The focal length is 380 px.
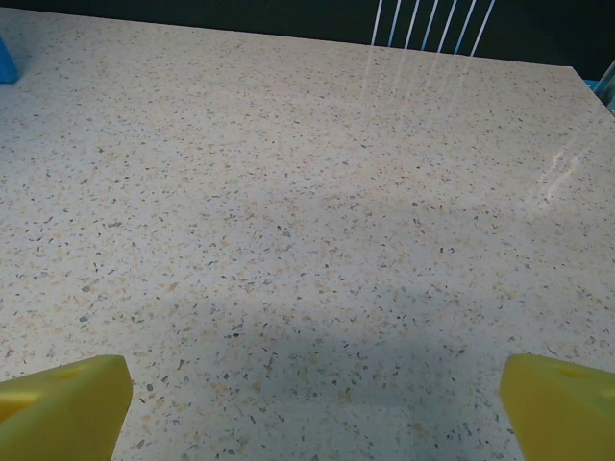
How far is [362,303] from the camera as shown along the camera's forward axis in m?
0.20

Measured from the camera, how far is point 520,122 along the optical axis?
1.089ft

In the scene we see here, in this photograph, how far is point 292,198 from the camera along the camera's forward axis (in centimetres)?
24.7

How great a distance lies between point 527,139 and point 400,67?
0.14m

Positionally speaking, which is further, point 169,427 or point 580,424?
point 169,427

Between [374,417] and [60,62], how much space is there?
384mm

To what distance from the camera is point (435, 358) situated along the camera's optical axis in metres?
0.18

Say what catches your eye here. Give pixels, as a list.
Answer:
- bin (5, 60)

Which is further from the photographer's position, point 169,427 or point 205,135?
point 205,135

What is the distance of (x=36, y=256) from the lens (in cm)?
20.2

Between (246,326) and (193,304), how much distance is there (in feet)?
0.10

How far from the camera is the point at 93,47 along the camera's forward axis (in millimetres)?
357

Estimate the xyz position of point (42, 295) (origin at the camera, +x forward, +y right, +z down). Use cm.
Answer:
(18.8, -13.5, 3.1)

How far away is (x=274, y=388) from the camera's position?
0.553 feet

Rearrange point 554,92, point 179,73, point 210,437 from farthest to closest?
point 554,92 → point 179,73 → point 210,437

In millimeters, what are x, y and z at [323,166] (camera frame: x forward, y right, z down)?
(270, 10, -49)

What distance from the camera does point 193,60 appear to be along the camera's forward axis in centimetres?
35.5

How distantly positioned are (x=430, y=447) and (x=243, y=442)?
0.08m
